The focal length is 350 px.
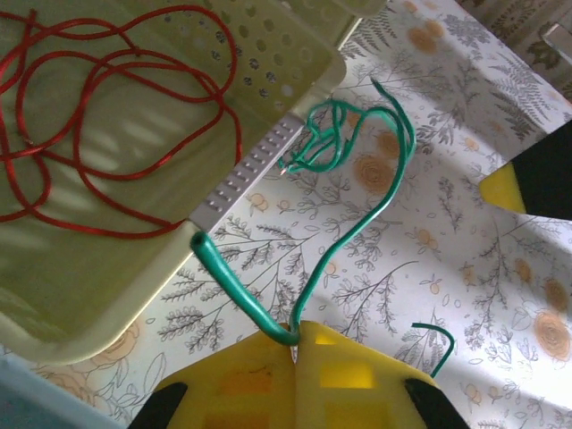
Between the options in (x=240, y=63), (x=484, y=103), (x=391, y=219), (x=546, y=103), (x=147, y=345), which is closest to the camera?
(x=147, y=345)

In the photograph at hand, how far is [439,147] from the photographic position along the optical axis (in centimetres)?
33.5

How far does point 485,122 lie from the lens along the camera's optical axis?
380mm

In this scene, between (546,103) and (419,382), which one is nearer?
(419,382)

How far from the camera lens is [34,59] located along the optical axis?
22.2 cm

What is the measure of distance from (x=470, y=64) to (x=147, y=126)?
0.38 metres

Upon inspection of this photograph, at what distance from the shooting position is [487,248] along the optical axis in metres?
0.30

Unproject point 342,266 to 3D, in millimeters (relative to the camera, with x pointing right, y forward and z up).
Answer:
(38, 247, -37)

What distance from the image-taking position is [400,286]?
257 mm

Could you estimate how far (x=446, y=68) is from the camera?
1.296 feet

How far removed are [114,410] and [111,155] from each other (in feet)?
0.47

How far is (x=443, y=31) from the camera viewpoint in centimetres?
42.5

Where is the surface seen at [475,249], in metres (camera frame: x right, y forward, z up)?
(0.161, 0.298, -0.030)

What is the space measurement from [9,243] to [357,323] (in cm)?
20.7

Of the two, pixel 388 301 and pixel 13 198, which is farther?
pixel 388 301

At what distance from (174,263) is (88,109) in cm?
15.7

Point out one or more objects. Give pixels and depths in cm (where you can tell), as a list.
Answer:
- basket (286, 54): 22.3 cm
- red cable (239, 134)
- green cable (234, 288)

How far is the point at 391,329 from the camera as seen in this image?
0.24 metres
